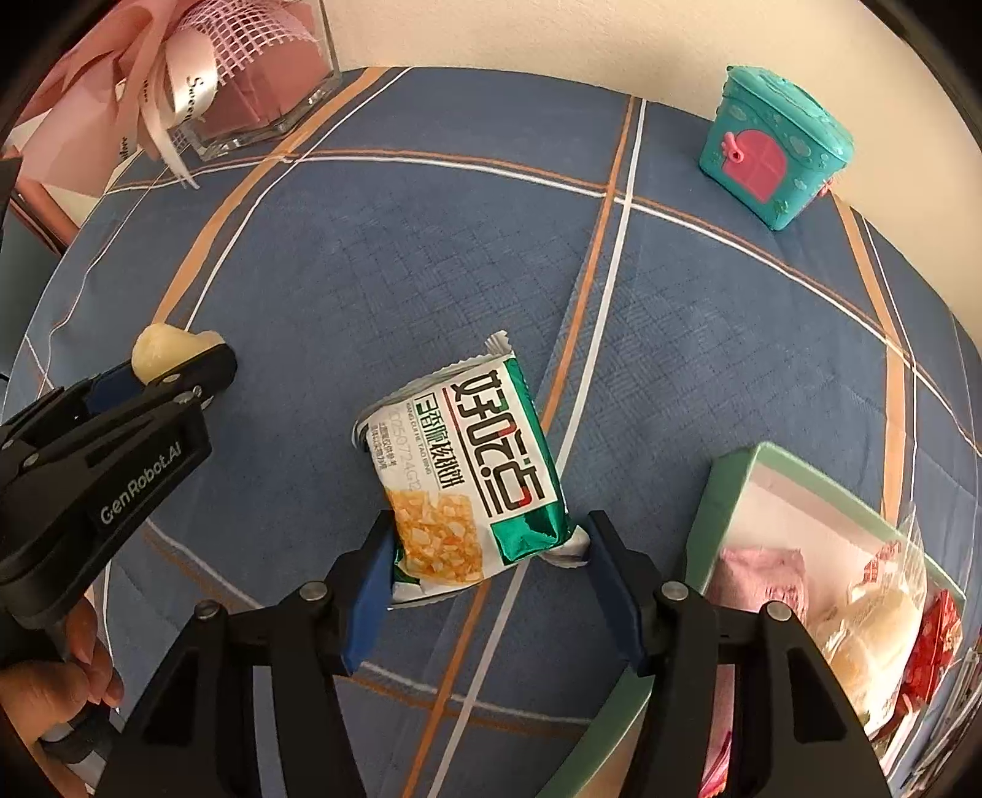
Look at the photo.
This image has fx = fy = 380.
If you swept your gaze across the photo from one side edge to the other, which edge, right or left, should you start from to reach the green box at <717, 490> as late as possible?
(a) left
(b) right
a
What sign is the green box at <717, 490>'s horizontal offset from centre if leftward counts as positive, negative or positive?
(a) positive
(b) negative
b
